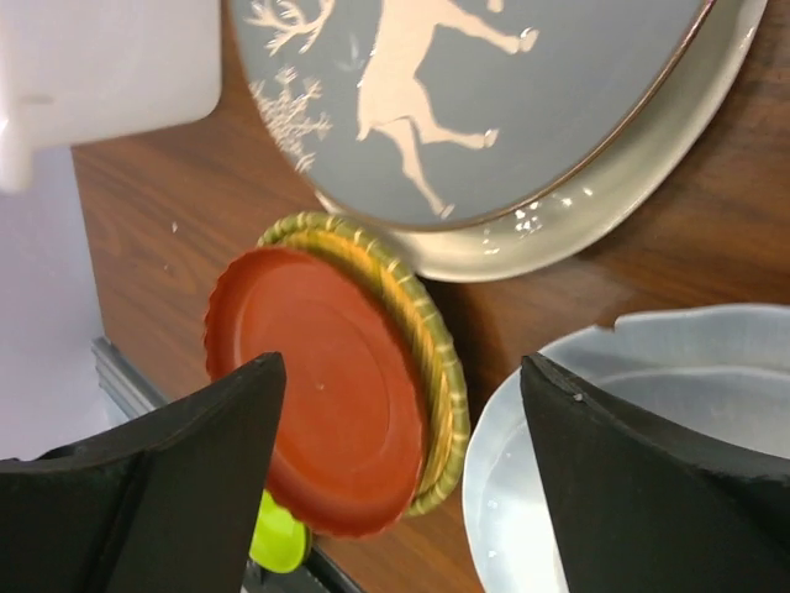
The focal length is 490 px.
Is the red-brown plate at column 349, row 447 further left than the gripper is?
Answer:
yes
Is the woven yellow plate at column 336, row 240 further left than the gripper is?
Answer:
yes
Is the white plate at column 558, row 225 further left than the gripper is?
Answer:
no
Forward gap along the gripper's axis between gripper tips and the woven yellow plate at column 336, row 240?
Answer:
9.9cm.
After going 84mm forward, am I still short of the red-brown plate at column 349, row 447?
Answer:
no
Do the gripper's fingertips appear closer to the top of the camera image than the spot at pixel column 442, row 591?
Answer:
Yes.
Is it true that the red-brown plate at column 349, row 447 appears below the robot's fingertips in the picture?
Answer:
Yes.
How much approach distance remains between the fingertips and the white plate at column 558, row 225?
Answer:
The white plate at column 558, row 225 is 5.0cm ahead.
